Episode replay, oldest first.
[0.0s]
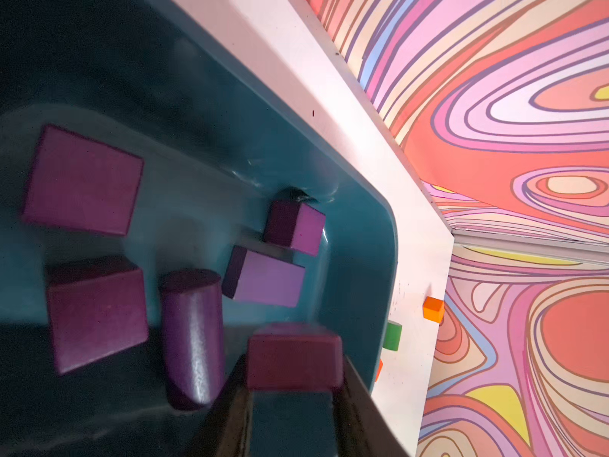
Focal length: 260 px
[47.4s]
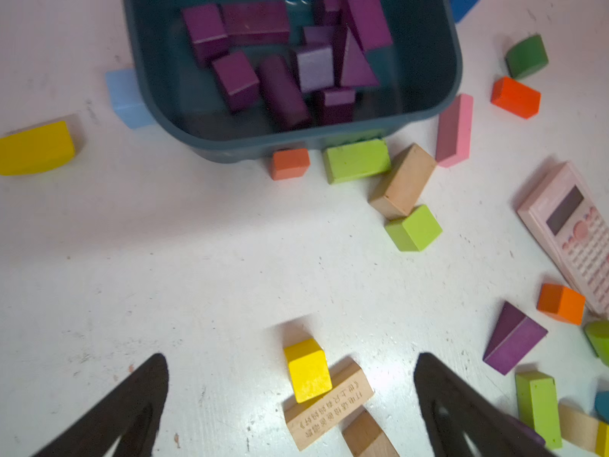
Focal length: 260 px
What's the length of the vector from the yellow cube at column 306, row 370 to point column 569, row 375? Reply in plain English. The distance separating the yellow cube at column 306, row 370 and point column 569, row 375 is roughly 294 mm.
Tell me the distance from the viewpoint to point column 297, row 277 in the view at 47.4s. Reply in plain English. The distance between the lens and point column 297, row 277 in the view at 47.4s is 229 mm.
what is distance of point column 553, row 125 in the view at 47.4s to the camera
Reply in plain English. The distance from the camera to point column 553, row 125 in the view at 47.4s is 312 mm.
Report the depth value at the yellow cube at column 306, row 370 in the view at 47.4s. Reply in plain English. The distance between the lens and the yellow cube at column 306, row 370 in the view at 47.4s is 195 mm.
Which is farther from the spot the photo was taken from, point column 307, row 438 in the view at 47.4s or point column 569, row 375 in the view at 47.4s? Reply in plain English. Of point column 307, row 438 in the view at 47.4s and point column 569, row 375 in the view at 47.4s, the one sitting further away is point column 569, row 375 in the view at 47.4s.
